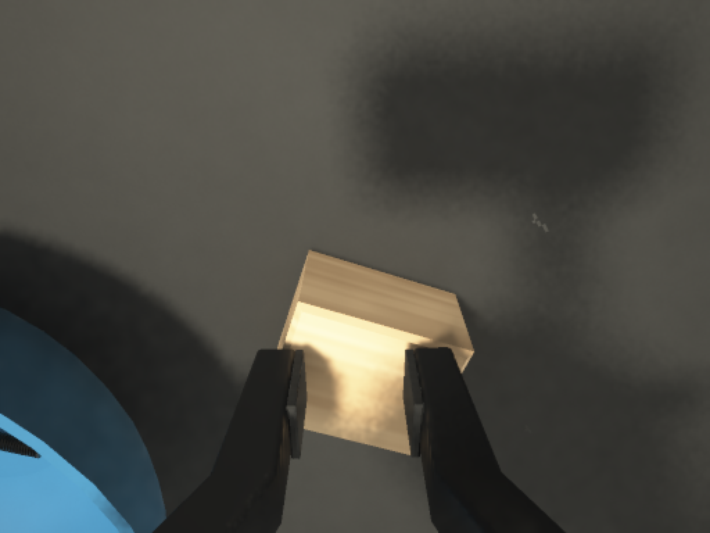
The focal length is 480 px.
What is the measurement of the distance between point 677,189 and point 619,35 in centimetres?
3.9

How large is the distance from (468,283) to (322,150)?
0.165 feet

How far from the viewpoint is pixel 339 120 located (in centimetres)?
10.4

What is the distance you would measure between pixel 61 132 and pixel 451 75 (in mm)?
86

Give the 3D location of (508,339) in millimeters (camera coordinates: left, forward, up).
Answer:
(-42, 132, -20)

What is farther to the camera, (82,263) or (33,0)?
(82,263)

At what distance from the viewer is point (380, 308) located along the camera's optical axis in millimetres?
105

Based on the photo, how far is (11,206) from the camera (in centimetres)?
11.5

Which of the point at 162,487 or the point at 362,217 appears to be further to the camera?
the point at 162,487

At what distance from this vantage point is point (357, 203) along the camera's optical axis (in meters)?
0.11

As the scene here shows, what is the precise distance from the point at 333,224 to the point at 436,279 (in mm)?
30

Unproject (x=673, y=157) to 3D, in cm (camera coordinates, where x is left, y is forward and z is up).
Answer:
(-7.2, 10.7, 2.5)

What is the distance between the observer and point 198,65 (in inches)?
3.90

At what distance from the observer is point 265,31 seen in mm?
96

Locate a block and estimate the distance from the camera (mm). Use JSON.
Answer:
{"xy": [365, 346], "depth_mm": 101}

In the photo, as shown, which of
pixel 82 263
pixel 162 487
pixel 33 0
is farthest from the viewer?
pixel 162 487

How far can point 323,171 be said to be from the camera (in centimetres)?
11.0

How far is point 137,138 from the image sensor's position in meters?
0.11
